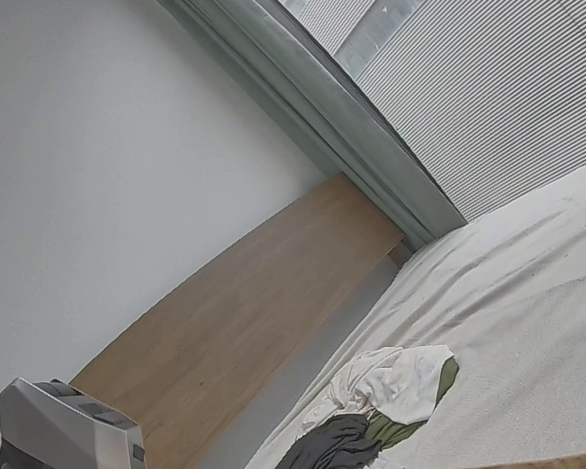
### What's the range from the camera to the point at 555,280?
45.8 centimeters

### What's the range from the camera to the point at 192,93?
150.8 centimeters

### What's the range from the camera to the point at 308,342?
116.1 centimeters

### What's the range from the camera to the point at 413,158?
142.5 centimeters

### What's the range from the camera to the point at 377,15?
127.1 centimeters

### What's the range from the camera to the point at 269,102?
157.6 centimeters

